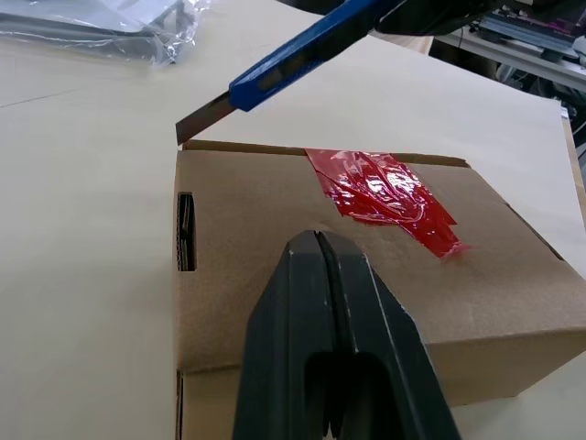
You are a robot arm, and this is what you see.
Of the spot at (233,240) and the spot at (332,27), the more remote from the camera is the spot at (332,27).
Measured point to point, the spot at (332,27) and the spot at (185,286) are 100 mm apart.
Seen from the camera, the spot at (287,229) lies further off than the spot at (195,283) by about 23 mm.
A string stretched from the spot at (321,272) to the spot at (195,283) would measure 36 mm.
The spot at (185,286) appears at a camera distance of 90 mm.
